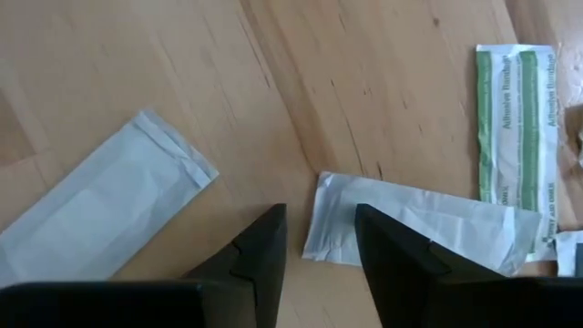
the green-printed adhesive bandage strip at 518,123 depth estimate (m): 0.11
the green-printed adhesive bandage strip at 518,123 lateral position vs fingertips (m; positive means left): -0.07
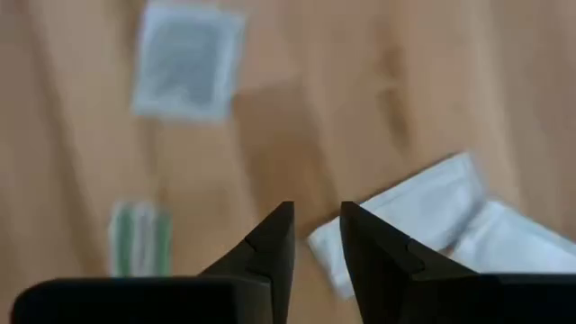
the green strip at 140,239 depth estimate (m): 0.15
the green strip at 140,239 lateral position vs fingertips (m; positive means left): 0.09
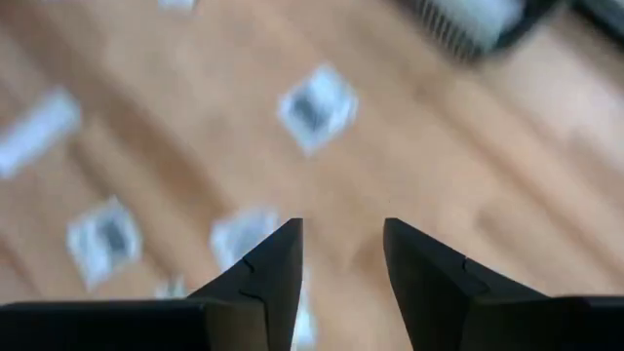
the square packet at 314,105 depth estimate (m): 0.26
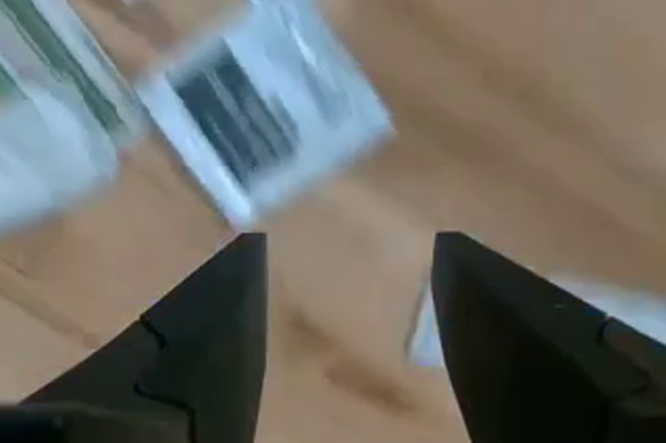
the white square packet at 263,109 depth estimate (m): 0.19
